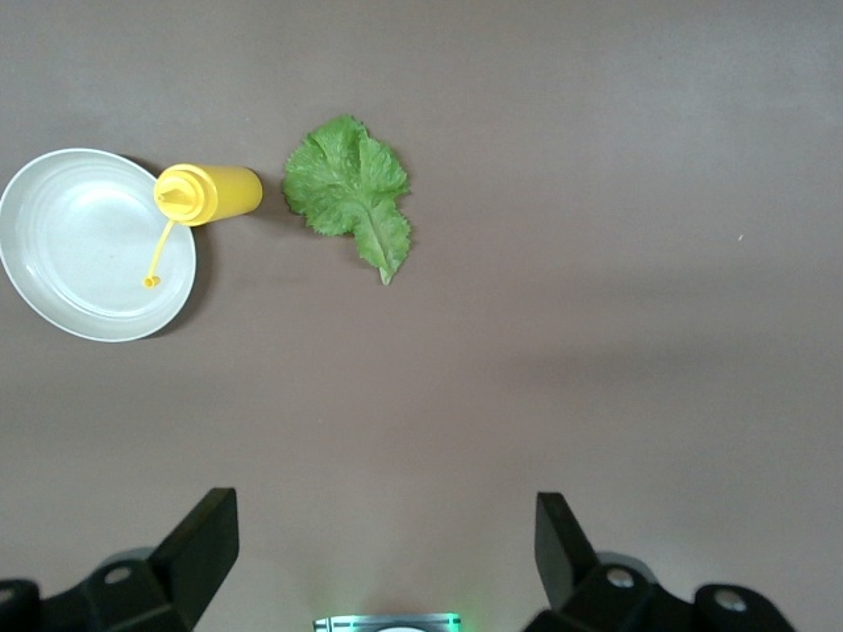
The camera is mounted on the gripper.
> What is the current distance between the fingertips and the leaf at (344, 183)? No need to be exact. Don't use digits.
Forty-one centimetres
